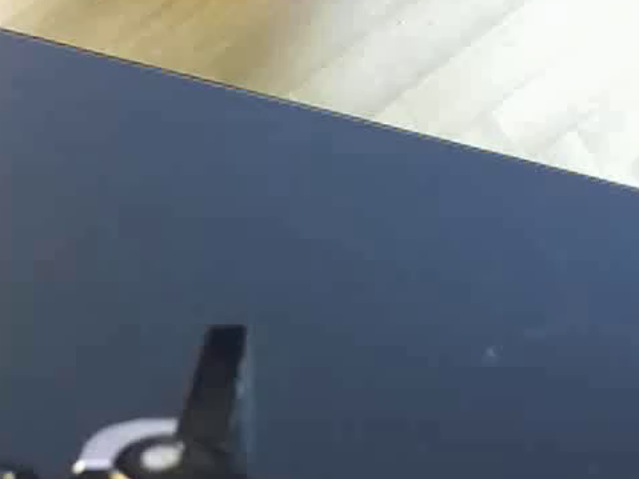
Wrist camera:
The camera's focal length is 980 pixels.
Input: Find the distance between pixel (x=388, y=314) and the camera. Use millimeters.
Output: Approximately 595 mm.
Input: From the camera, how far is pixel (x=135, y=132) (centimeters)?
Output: Approximately 55.6 cm.
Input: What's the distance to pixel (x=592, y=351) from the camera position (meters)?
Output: Approximately 0.625 m.
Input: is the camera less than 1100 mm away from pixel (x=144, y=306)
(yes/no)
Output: Yes.
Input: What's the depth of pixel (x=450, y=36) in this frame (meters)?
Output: Approximately 1.488 m.
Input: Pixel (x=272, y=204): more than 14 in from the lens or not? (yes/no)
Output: Yes.
